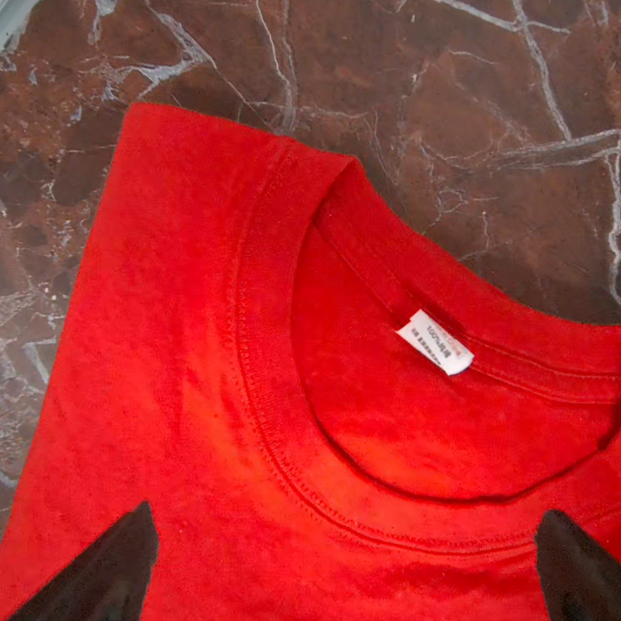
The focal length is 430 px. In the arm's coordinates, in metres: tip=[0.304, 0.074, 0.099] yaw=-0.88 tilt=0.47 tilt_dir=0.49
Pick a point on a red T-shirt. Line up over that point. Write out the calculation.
Red T-shirt: at (347, 480)
Going straight down, the gripper lands at: (321, 434)
Error right in the picture ~ 0.010 m
Error up in the picture ~ -0.018 m
Picture right, in the arm's axes = (cos(yaw), sin(yaw)) = (cos(-0.88), sin(-0.88)) = (0.637, -0.771)
Picture up, in the arm's axes = (-sin(yaw), cos(yaw)) = (0.771, 0.637)
Move = error right * picture right + error up * picture up = 0.010 * (0.637, -0.771) + (-0.018) * (0.771, 0.637) = (-0.008, -0.019) m
Target = tip + move = (0.304, 0.074) + (-0.008, -0.019) = (0.296, 0.055) m
Length of the move = sqrt((-0.008)**2 + (-0.019)**2) = 0.021 m
Already lined up (within 0.02 m)? 0.021 >= 0.02, so no
